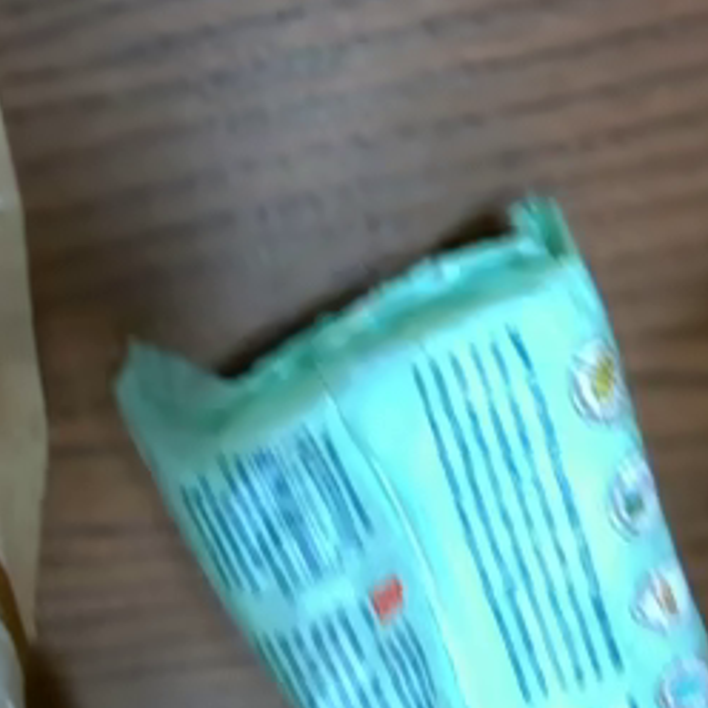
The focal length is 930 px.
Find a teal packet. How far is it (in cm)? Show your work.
Pixel: (463, 569)
Edge pixels: (254, 650), (661, 499)
Size in pixels = sqrt((661 - 254)^2 + (650 - 499)^2) = 434 px
True size: about 6.8 cm
Distance from the camera = focal length * true size / size in pixels = 930 * 6.8 / 434 = 14.6 cm
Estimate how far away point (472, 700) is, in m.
0.15
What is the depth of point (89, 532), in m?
0.16
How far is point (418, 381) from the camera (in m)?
0.13
